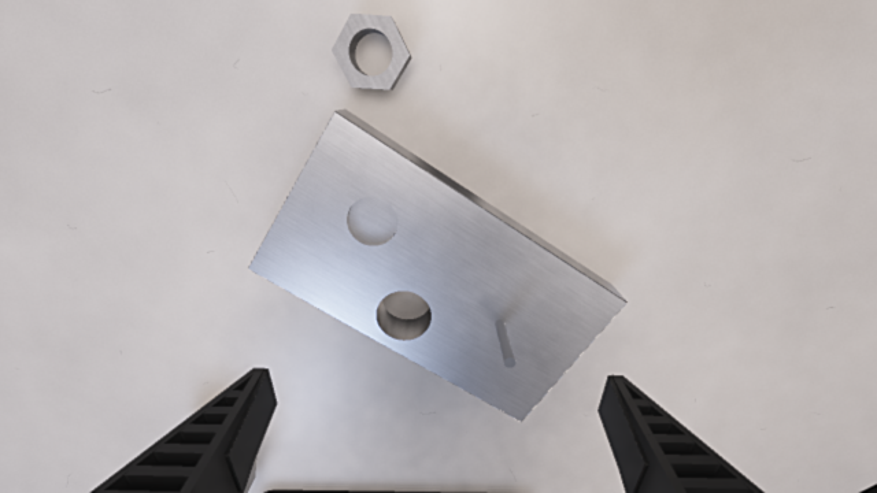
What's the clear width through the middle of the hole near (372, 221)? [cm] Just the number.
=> 2.1
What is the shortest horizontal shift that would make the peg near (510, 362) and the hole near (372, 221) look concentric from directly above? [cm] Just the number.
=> 7.2
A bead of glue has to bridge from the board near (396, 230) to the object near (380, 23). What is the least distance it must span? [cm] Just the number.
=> 1.0
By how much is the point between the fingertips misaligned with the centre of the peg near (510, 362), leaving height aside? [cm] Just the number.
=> 3.2
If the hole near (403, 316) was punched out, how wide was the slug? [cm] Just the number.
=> 2.5
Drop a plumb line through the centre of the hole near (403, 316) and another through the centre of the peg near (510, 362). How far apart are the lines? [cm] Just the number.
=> 4.3
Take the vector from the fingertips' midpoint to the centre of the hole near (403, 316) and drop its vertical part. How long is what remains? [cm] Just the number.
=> 2.0
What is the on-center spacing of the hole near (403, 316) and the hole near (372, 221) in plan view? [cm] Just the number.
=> 4.5
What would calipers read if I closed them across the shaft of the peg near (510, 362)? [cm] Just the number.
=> 0.5
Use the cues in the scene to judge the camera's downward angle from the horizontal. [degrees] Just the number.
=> 71
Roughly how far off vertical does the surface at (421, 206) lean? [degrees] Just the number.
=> 90
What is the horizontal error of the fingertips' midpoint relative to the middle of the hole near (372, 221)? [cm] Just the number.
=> 4.1
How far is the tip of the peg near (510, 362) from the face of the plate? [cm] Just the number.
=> 3.0
